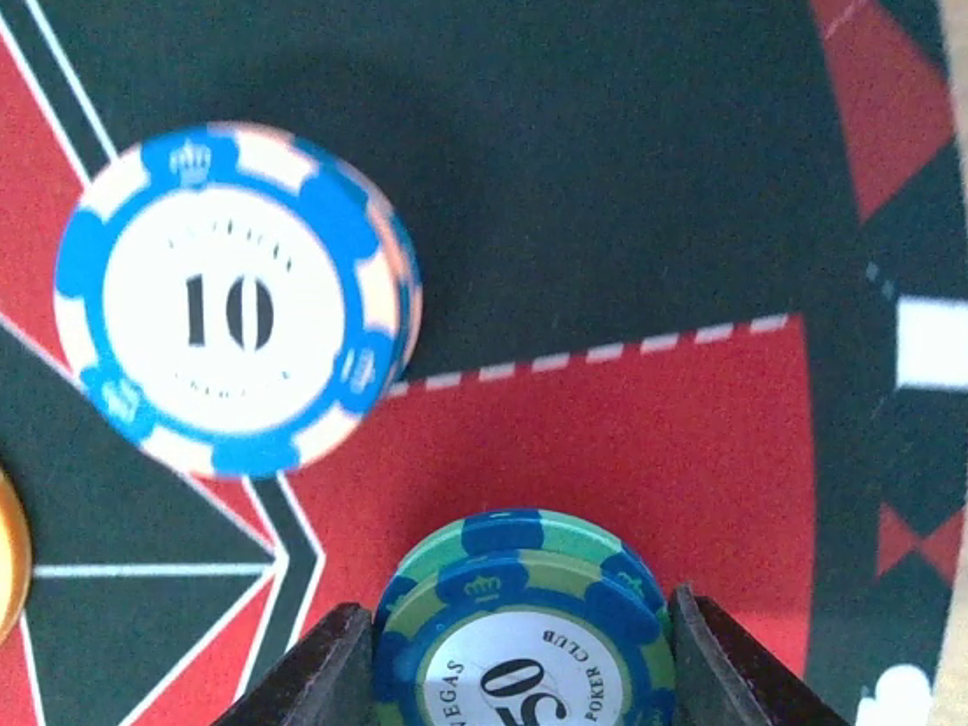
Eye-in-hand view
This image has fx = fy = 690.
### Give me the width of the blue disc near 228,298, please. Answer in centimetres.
4.0 centimetres

